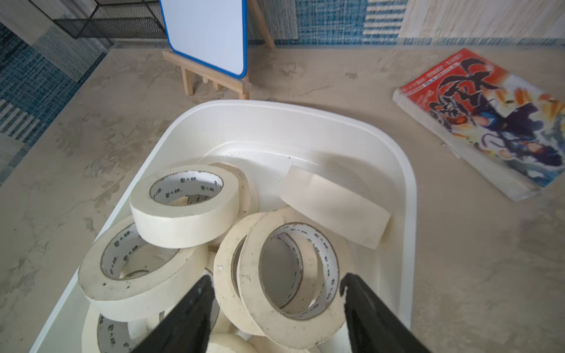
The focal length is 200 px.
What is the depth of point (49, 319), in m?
0.215
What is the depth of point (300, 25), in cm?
45.0
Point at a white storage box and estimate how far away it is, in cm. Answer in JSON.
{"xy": [265, 136], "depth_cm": 33.4}
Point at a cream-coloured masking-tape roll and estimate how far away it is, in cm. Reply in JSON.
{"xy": [357, 228], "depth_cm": 19.9}
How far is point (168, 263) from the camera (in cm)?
19.7
